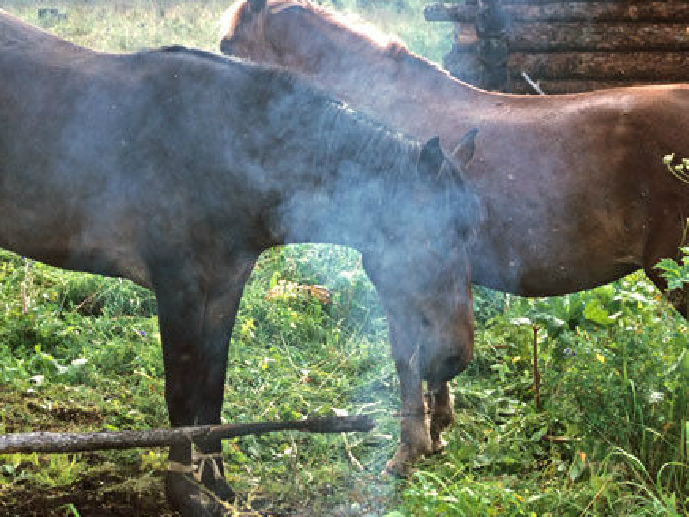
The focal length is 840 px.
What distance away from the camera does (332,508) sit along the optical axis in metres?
3.87

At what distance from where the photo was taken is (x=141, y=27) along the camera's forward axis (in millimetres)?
18508

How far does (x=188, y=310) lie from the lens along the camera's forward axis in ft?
11.6

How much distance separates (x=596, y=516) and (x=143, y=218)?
2152 millimetres

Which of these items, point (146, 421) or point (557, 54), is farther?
point (557, 54)

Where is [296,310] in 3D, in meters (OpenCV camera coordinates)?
(-0.35, 0.37, 6.06)

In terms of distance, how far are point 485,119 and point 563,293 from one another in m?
1.01

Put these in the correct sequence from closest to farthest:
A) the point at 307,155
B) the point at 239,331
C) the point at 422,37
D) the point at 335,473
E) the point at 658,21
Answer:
the point at 307,155 < the point at 335,473 < the point at 239,331 < the point at 658,21 < the point at 422,37

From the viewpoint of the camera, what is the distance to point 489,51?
364 inches

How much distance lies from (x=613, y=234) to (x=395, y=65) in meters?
1.52

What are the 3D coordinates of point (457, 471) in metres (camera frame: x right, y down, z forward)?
(0.46, 0.88, 3.52)

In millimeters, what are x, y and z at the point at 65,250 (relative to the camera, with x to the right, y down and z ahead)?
(-1255, -36, 3743)

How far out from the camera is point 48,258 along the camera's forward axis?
12.5 feet

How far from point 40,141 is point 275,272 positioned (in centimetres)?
290

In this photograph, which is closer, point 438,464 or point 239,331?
point 438,464

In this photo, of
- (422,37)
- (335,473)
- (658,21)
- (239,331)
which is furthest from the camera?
(422,37)

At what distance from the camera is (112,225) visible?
3.62m

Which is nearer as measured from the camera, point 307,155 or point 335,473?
point 307,155

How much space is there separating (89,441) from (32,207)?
1.23 meters

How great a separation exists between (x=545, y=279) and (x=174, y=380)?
6.45 ft

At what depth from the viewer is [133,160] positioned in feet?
11.7

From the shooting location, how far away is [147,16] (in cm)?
2001

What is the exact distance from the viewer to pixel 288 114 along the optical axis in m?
3.54
